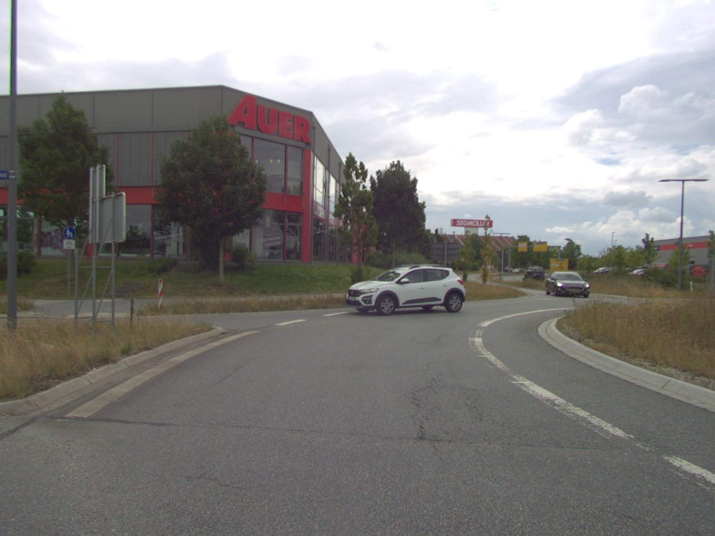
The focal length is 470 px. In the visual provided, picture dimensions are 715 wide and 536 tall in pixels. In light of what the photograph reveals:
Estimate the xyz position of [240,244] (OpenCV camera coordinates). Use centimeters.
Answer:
(-814, -160, 3223)

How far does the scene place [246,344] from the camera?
942cm

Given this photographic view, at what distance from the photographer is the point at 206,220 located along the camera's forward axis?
2084cm

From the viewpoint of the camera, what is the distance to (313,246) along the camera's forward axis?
119ft

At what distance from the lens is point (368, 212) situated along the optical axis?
20.2 meters

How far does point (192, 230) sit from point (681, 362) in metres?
20.0

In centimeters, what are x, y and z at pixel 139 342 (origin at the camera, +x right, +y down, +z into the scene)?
(-389, 130, 821)

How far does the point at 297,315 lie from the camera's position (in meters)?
16.3

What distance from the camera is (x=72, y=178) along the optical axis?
21503mm

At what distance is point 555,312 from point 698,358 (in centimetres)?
1141

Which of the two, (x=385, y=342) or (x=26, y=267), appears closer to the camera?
(x=385, y=342)

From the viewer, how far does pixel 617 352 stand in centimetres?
791

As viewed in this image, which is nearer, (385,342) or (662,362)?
(662,362)

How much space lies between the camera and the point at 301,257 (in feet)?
110

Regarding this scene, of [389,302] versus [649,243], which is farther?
[649,243]

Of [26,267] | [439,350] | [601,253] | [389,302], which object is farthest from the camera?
[601,253]

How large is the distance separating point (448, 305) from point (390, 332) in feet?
15.7

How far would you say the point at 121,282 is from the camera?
2328 centimetres

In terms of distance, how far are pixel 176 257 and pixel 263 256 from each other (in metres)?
5.96

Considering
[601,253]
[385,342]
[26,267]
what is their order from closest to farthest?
1. [385,342]
2. [26,267]
3. [601,253]

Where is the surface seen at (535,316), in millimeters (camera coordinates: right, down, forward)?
(5782, 1554, 15940)

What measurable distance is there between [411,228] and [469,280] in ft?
57.6

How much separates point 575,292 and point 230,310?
66.1ft
